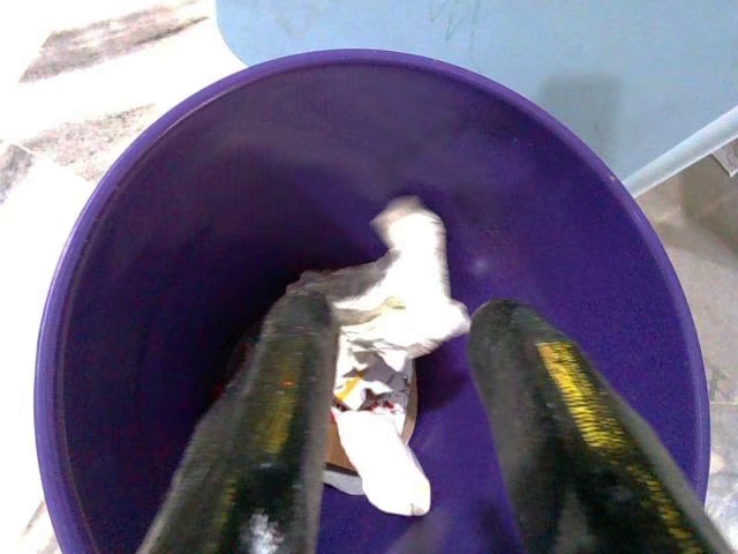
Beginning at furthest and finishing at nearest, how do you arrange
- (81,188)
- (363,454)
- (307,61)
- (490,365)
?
1. (81,188)
2. (363,454)
3. (307,61)
4. (490,365)

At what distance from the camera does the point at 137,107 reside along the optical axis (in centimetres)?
76.1

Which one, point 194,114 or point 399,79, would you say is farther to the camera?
point 399,79

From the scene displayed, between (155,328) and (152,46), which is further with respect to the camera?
(152,46)

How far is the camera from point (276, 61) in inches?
7.61

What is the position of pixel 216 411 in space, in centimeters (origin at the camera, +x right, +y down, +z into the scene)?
(-2.2, 2.0, 6.6)

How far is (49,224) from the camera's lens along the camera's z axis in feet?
2.197

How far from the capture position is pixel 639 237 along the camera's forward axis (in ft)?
0.793

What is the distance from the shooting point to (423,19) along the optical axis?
0.297 m

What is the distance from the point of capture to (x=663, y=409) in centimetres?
21.1

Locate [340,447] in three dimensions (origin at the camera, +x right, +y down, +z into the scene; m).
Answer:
(-0.028, 0.146, 0.394)

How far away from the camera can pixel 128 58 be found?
2.570 feet

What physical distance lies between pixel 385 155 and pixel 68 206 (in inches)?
24.15

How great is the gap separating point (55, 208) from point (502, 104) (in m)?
0.693

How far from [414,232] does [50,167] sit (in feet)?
2.211

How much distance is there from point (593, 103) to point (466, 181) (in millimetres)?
120

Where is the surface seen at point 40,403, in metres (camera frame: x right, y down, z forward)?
(-0.097, 0.038, 0.136)

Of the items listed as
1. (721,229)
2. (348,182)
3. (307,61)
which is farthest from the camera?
(721,229)

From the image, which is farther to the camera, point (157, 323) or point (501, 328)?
point (157, 323)

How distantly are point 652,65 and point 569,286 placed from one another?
15.7 centimetres

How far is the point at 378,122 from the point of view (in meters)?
0.250

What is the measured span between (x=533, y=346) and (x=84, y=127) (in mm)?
842

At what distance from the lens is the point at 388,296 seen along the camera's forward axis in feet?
0.925
